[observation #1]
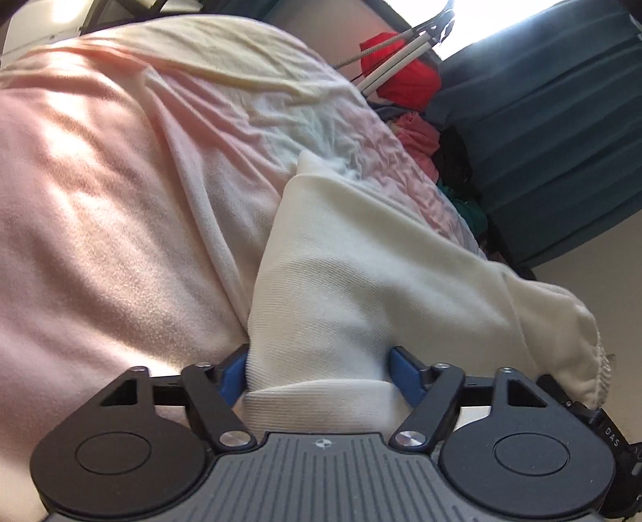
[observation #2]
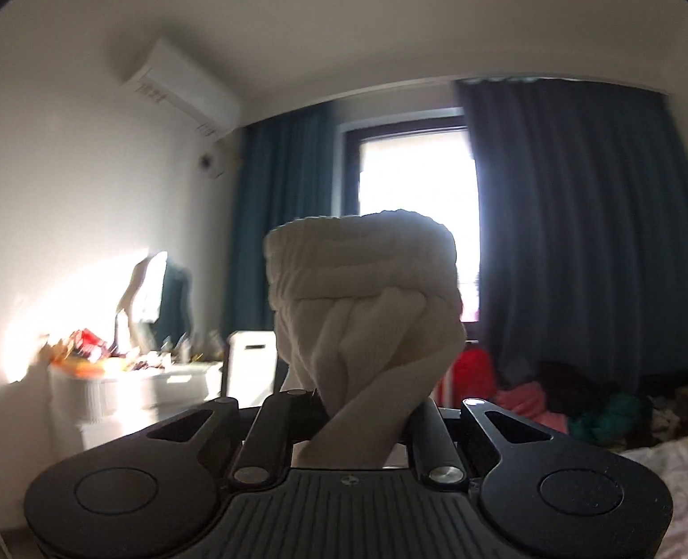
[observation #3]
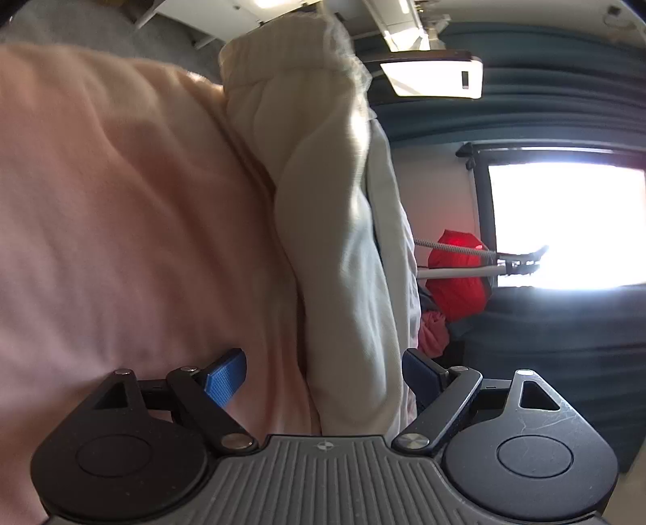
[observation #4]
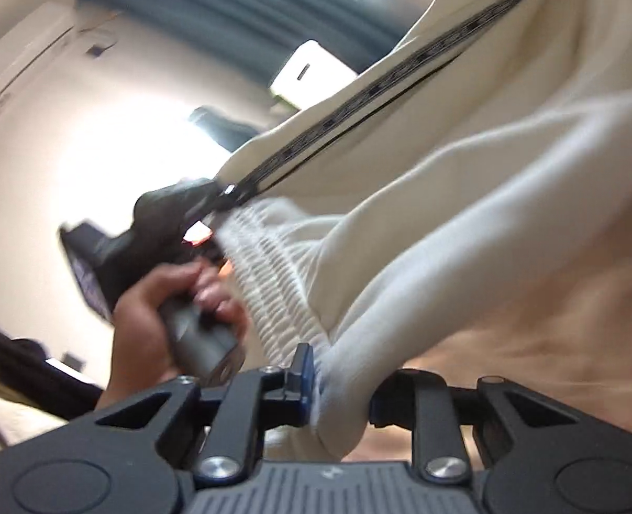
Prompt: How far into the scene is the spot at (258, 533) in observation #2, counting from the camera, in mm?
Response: 41 mm

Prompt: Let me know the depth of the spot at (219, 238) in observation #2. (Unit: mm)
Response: 2123 mm

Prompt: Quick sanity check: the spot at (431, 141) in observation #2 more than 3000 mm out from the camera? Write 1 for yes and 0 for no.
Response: 0

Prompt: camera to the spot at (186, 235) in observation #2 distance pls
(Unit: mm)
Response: 1853 mm

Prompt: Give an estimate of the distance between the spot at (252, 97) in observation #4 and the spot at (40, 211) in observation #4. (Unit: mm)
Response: 1303 mm

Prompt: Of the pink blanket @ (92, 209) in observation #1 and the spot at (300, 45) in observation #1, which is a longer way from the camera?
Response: The spot at (300, 45) in observation #1

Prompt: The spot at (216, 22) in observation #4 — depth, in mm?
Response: 1773 mm

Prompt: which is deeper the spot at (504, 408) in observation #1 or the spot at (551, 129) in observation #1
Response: The spot at (551, 129) in observation #1

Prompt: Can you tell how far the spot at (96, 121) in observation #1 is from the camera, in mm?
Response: 132 mm

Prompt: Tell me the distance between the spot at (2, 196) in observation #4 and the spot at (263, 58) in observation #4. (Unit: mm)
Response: 1540 mm

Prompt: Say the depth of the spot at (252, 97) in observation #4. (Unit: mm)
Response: 2079 mm

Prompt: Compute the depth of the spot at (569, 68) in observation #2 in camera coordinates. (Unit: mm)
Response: 1356 mm

